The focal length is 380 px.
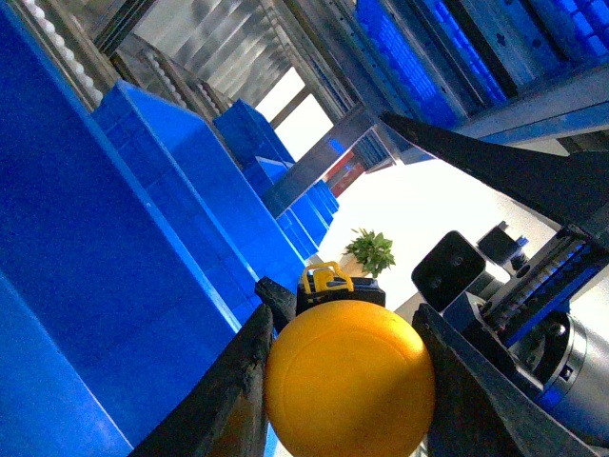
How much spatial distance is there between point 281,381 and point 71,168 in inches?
14.11

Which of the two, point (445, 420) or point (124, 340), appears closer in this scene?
point (445, 420)

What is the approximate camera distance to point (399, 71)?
71.6 cm

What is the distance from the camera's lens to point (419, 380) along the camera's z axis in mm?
79

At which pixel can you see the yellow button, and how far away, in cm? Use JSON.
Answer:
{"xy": [349, 382], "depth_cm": 7.9}

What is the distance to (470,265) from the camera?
0.188 m

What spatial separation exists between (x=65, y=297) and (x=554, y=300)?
403mm

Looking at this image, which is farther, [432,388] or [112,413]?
[112,413]

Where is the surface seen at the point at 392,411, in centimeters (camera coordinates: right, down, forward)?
(1.8, 3.7, 7.8)

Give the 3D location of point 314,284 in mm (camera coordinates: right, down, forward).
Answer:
(3, 15, 114)

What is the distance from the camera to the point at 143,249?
352mm

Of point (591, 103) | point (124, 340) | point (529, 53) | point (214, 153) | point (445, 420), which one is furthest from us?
point (214, 153)

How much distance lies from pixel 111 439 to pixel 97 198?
0.754 ft

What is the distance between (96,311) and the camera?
36.8 centimetres

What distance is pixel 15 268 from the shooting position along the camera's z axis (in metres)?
0.374

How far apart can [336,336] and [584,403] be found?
0.162 m

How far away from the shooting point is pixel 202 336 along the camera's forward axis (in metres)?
0.355

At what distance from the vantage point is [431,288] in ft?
0.664
